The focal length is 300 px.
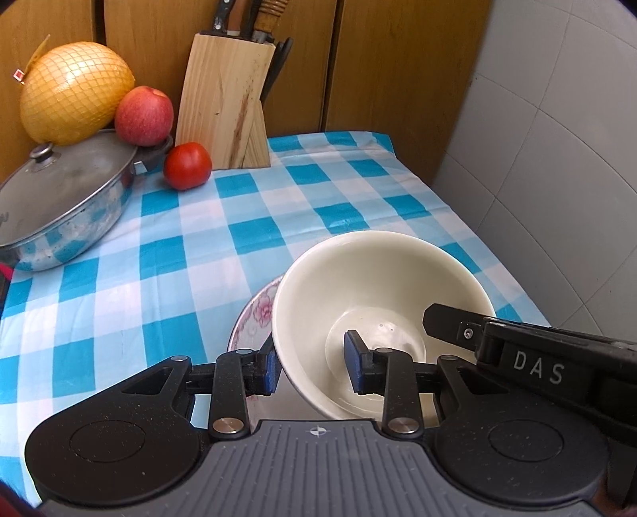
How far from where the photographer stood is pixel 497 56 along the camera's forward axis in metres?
0.455

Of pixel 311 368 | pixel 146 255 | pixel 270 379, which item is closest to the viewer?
pixel 270 379

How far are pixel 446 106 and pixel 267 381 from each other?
0.737m

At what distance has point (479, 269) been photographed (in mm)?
350

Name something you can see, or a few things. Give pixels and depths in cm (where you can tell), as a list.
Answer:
- netted pomelo [75, 92]
- floral plate [254, 313]: 21.7 cm
- top cream bowl [378, 286]: 17.9 cm
- lidded steel pan [63, 199]
- tomato [186, 165]: 35.5 cm
- apple [143, 115]: 27.8 cm

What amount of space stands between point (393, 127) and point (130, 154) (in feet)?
1.748

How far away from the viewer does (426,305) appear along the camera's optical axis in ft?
0.559

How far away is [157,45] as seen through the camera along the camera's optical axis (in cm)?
30.0

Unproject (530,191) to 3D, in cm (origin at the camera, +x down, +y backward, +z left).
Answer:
(-17.0, -51.5, -46.6)

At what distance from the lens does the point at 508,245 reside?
609 mm

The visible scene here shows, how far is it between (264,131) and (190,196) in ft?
0.469

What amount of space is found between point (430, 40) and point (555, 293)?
0.602 m

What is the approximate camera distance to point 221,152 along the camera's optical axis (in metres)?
0.411

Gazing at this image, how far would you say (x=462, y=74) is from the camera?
1.735ft

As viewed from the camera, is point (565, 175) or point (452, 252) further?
point (565, 175)

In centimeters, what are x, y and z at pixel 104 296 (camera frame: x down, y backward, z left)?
(2.9, -25.6, 22.7)

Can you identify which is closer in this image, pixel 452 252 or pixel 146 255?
pixel 146 255

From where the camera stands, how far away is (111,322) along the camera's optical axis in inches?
9.41
